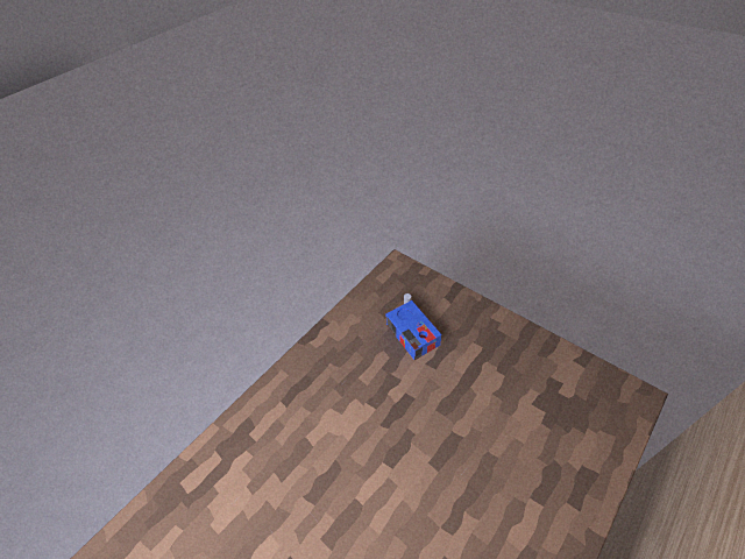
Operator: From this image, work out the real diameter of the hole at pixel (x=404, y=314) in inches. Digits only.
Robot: 1.3
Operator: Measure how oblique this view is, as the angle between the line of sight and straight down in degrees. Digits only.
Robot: 41
